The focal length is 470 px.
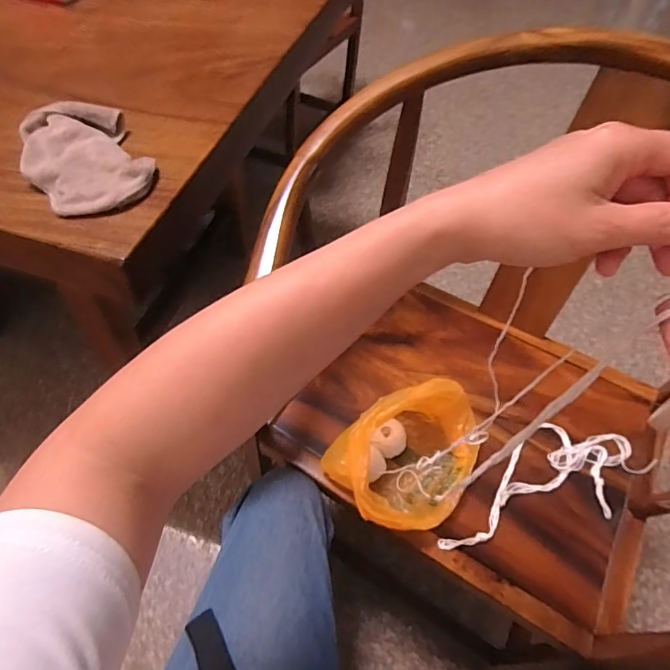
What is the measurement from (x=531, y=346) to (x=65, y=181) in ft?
2.366

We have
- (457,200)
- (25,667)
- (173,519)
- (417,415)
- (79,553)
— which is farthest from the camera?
(173,519)

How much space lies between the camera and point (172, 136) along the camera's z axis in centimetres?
55.6

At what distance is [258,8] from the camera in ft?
2.584

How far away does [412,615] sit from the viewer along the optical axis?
0.973 metres

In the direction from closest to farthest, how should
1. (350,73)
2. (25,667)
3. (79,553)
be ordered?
(25,667) < (79,553) < (350,73)

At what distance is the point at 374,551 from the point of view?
1.019 m

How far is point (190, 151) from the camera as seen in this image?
0.546 meters

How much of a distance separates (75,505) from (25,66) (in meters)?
0.753

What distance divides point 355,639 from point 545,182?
0.970m

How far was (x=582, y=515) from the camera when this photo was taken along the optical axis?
2.187ft

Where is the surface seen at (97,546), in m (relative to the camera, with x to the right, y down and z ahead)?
(-0.096, 0.085, 0.185)

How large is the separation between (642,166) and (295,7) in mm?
768

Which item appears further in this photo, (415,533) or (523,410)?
(523,410)

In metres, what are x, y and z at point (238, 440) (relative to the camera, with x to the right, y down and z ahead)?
(-0.053, 0.058, 0.255)

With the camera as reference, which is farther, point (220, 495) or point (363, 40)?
point (363, 40)

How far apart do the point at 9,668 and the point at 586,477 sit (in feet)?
2.344

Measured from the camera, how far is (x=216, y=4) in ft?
2.603

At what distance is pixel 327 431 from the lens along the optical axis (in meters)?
0.736

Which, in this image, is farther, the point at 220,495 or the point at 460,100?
the point at 460,100

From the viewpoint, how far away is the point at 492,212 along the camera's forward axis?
0.736ft

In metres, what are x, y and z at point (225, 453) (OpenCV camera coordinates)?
(-0.060, 0.065, 0.256)

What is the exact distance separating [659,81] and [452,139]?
1460 millimetres
